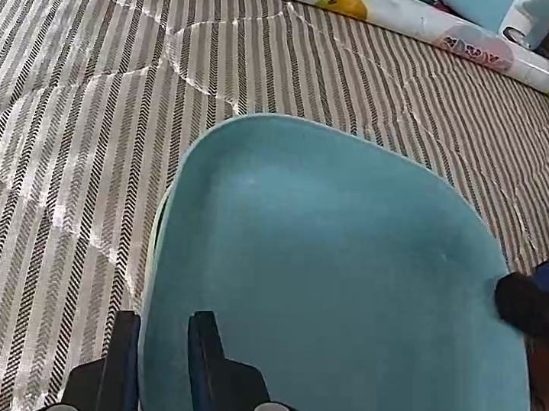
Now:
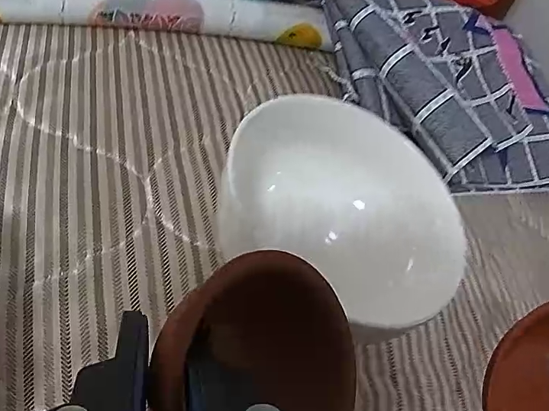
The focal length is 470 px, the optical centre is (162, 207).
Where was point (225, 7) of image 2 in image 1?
[525, 57]
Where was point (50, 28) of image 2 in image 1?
[404, 40]
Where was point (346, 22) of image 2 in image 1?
out of view
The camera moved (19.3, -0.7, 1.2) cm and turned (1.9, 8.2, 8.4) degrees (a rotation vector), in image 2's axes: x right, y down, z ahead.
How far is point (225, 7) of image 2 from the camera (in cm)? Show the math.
Same point in image 1: (525, 57)
Lens distortion: too large to triangulate
Depth by eye ≈ 32.1 cm
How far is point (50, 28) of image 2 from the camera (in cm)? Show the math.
Same point in image 1: (404, 40)
Lens distortion: too large to triangulate
Depth by eye ≈ 31.1 cm
